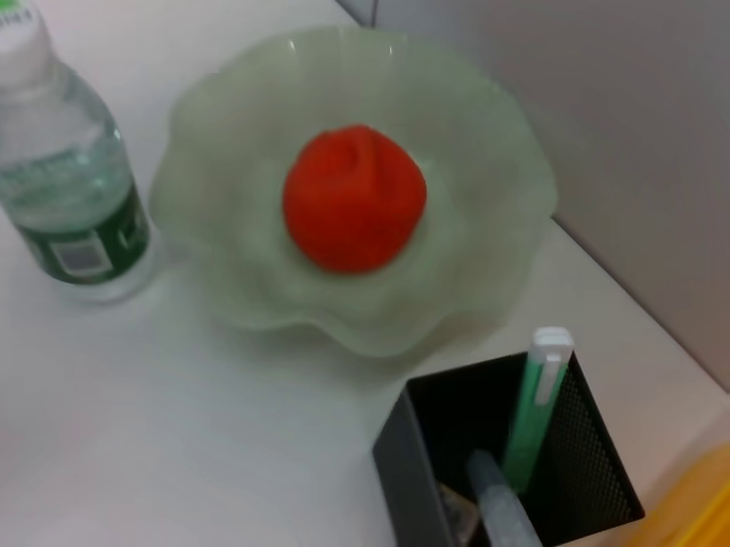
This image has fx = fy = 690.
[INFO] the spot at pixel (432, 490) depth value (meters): 0.254
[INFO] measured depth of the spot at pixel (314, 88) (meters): 0.427
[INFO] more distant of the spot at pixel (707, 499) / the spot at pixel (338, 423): spot at pixel (338, 423)
